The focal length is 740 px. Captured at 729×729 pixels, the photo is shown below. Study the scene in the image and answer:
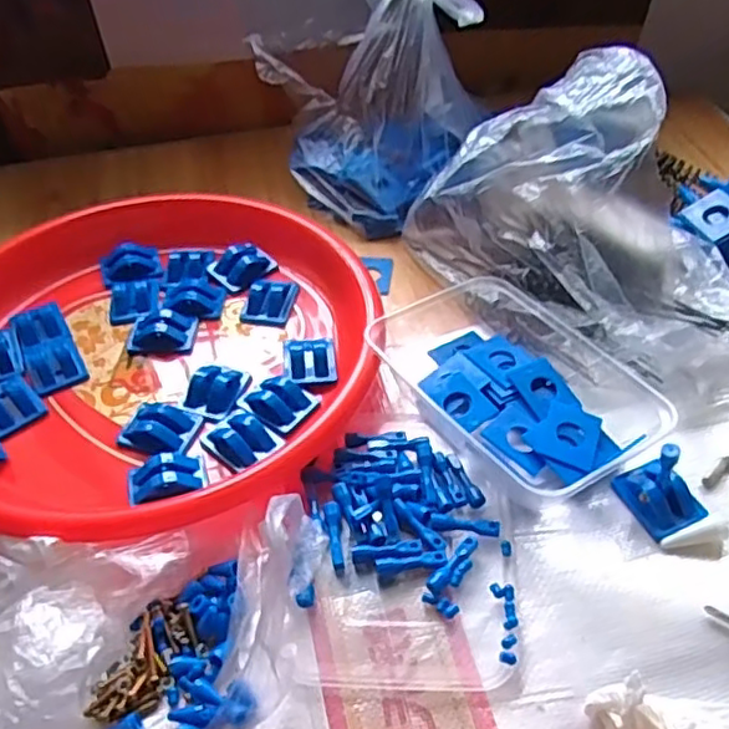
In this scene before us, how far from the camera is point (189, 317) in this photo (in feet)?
1.741

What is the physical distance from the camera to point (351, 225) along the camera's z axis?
0.606m

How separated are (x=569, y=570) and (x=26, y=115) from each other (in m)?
0.641

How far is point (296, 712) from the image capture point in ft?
1.110

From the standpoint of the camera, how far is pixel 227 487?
41.3 centimetres

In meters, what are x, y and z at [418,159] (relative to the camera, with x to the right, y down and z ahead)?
(0.042, -0.157, 0.579)

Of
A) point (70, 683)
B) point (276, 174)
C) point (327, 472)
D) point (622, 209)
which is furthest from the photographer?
point (276, 174)

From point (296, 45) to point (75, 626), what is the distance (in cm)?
50.2

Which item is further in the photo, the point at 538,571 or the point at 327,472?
the point at 327,472

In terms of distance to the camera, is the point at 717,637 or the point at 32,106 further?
the point at 32,106

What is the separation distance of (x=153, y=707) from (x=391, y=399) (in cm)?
22.4

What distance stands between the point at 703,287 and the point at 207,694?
1.296 feet

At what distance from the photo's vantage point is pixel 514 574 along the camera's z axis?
0.381m

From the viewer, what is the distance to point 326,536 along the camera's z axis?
38.5 cm

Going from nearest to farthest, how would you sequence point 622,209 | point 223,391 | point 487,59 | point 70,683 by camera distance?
1. point 70,683
2. point 223,391
3. point 622,209
4. point 487,59

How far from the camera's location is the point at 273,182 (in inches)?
26.67

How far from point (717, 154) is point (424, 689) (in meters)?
0.555

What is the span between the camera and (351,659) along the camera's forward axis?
1.157ft

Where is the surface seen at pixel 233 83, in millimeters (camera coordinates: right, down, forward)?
(-126, -269, 729)

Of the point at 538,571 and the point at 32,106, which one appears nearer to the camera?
the point at 538,571

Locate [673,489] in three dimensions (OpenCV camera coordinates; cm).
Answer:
(16.8, 6.8, 39.7)

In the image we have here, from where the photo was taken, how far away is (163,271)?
0.576 meters

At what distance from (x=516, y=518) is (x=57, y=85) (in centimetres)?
58.3
